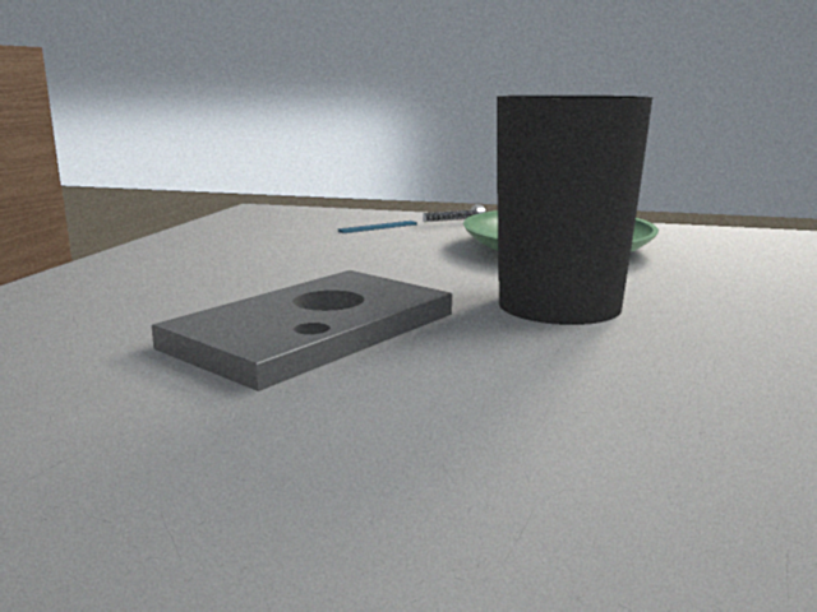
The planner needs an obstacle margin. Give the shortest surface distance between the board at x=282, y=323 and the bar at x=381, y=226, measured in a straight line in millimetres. 190
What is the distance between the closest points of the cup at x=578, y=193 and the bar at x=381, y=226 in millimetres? 237
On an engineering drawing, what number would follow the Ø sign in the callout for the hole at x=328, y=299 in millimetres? 43
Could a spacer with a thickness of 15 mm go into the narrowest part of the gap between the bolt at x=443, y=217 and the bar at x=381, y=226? no
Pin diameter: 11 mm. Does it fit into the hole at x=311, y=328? yes
